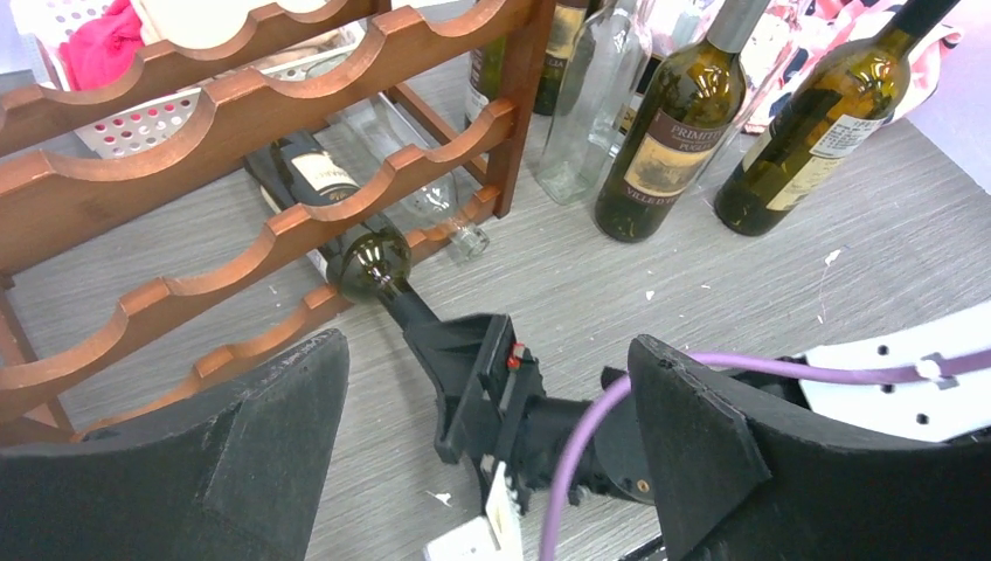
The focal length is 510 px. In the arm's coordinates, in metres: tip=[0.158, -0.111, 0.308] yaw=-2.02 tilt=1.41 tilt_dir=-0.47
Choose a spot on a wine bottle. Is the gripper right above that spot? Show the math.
Wine bottle: at (844, 99)
Where the gripper would land: (458, 454)
Offset right in the image ≈ 0.306 m
Offset up in the image ≈ 0.281 m
Image right, in the arm's axes = (cos(yaw), sin(yaw)) = (cos(-2.02), sin(-2.02)) = (-0.434, -0.901)
Image up, in the arm's axes = (-sin(yaw), cos(yaw)) = (0.901, -0.434)
Move = offset right * image right + offset up * image up = 0.306 * (-0.434, -0.901) + 0.281 * (0.901, -0.434) = (0.120, -0.398) m
Goal = tip + move = (0.158, -0.111) + (0.120, -0.398) = (0.278, -0.509) m
Distance to move = sqrt(0.120^2 + (-0.398)^2) = 0.416 m
Lined up (within 0.02 m)? 0.416 >= 0.02, so no
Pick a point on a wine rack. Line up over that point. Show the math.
Wine rack: at (88, 193)
Where the gripper would land: (458, 454)
Offset right in the image ≈ -0.175 m
Offset up in the image ≈ 0.088 m
Image right, in the arm's axes = (cos(yaw), sin(yaw)) = (cos(-2.02), sin(-2.02)) = (-0.434, -0.901)
Image up, in the arm's axes = (-sin(yaw), cos(yaw)) = (0.901, -0.434)
Move = offset right * image right + offset up * image up = -0.175 * (-0.434, -0.901) + 0.088 * (0.901, -0.434) = (0.155, 0.119) m
Goal = tip + move = (0.158, -0.111) + (0.155, 0.119) = (0.313, 0.008) m
Distance to move = sqrt(0.155^2 + 0.119^2) = 0.195 m
Lined up before moving (within 0.02 m)? 0.195 >= 0.02, so no
